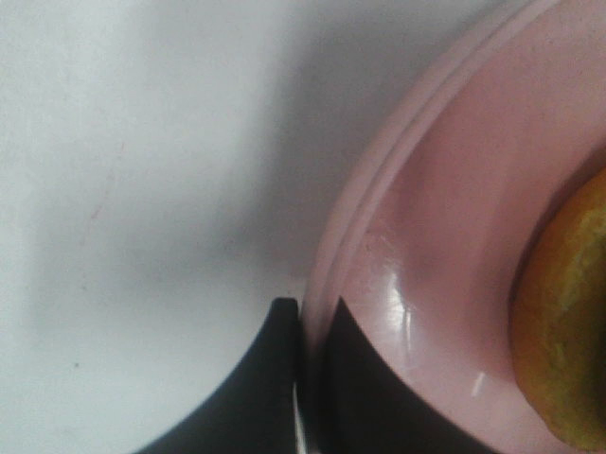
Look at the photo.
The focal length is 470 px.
The estimated depth of the spot at (227, 238) from the camera is 14.0 cm.
Between the pink plate seen at (445, 189) and the burger seen at (568, 323), the distance is 5.0 cm.
Seen from the camera, the pink plate seen at (445, 189) lies at a depth of 12.2 cm.
The distance between the lens and the spot at (229, 195) is 13.7 cm.
From the camera's viewpoint, the farther of the spot at (268, 427) and the burger seen at (568, 323) is the burger seen at (568, 323).
